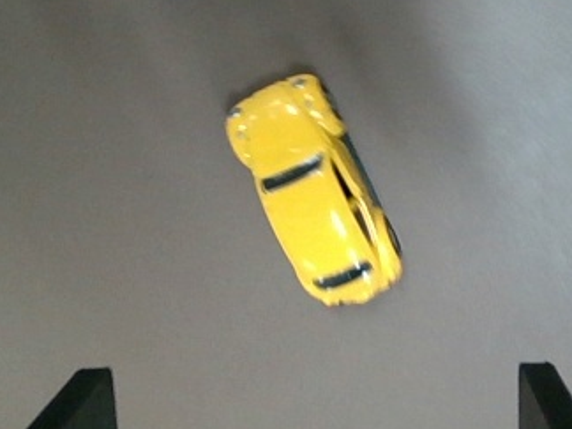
(1) My camera shows the yellow beetle car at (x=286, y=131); should I move up or down in this frame to point straight at it?
Solution: Up.
(2) What's the remaining forward stroke to the yellow beetle car? (Unit: inches) No need to be exact.
Solution: ~5 inches.
(3) Is the yellow beetle car positioned to the left or right of the gripper in this frame?
Solution: Left.
